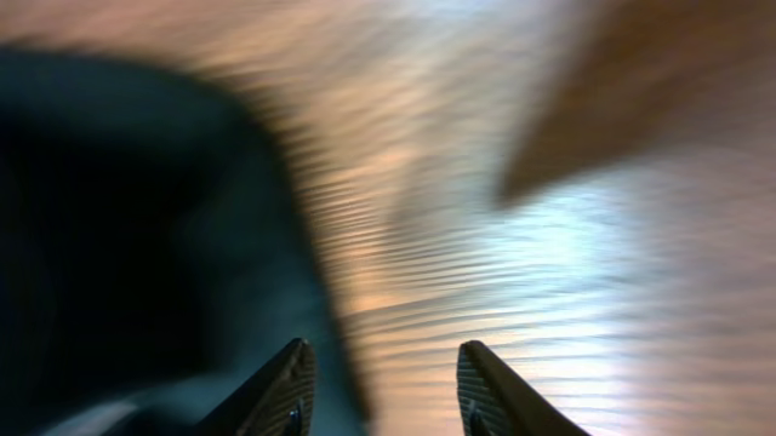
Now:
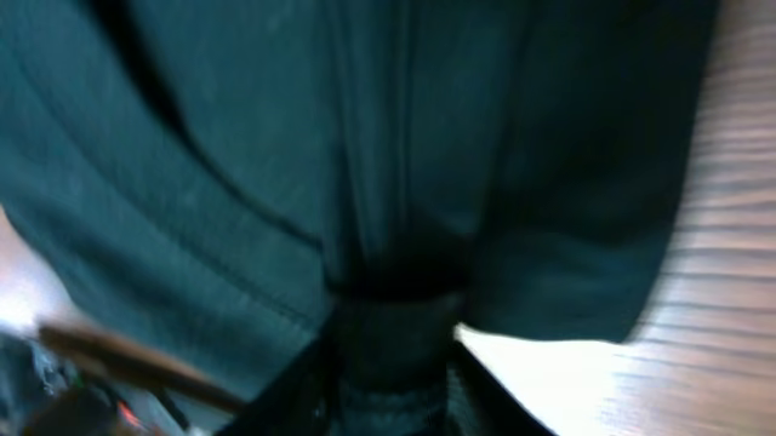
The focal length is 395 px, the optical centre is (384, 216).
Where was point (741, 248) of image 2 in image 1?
[553, 337]
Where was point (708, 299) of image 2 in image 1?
[556, 374]
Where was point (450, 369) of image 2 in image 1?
on the gripper
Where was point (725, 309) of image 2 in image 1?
[571, 379]
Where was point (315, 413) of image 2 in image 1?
on the gripper
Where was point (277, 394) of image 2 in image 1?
on the gripper
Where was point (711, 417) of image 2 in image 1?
out of view
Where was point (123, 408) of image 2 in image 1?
out of view
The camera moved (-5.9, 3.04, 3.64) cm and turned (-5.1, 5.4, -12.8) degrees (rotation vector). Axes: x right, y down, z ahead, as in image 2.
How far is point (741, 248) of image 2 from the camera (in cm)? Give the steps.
Same point in image 1: (553, 337)
Lens distortion: small
With the camera's turn undone = (553, 337) rotated by (5.1, -5.4, 12.8) degrees = (482, 325)
Shift in x = 482 - 741 = -259 px
Pixels from centre = 482 - 384 = 98 px
Depth = (focal length * move right - pixels from centre * move ahead) / shift = (395 * (-5.9) - 98 * 3.64) / (-259) = (-2330.5 - 356.72) / (-259) = -2687.22 / (-259) = 10.4 cm
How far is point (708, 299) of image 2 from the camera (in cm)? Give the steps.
Same point in image 1: (556, 374)
Lens distortion: small
With the camera's turn undone = (556, 374) rotated by (5.1, -5.4, 12.8) degrees = (476, 358)
Shift in x = 476 - 708 = -232 px
Pixels from centre = 476 - 384 = 92 px
Depth = (focal length * move right - pixels from centre * move ahead) / shift = (395 * (-5.9) - 92 * 3.64) / (-232) = (-2330.5 - 334.88) / (-232) = -2665.38 / (-232) = 11.5 cm
